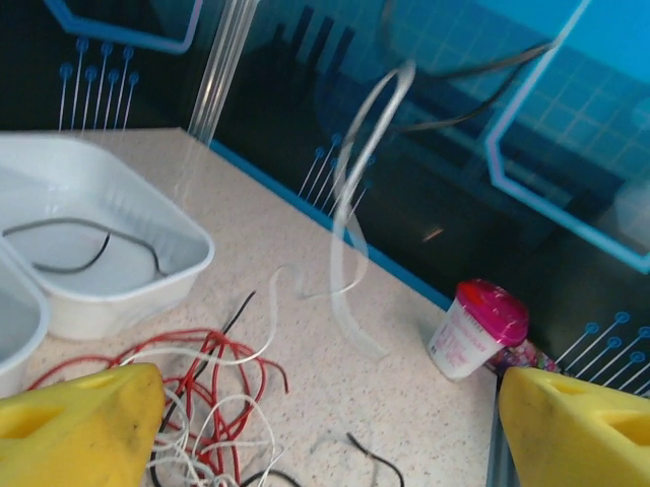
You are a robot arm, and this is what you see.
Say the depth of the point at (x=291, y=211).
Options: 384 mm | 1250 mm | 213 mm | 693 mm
693 mm
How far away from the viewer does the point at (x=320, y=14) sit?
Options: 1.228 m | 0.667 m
0.667 m
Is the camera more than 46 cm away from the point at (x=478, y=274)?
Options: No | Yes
Yes
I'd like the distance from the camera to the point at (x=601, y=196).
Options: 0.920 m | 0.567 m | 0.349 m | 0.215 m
0.567 m
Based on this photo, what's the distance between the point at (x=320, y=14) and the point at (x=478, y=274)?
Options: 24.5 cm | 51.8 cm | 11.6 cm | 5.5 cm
51.8 cm
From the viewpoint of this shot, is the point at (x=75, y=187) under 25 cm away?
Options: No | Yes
No
